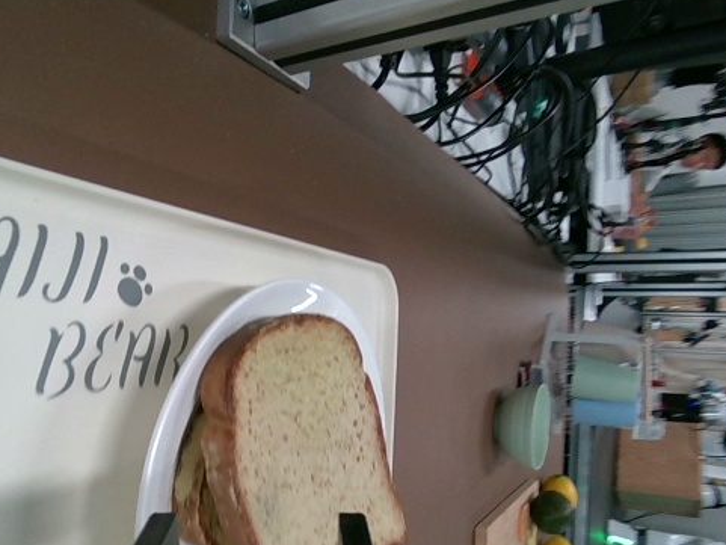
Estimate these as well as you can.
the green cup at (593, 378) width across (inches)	2.7
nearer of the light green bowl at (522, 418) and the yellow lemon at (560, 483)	light green bowl
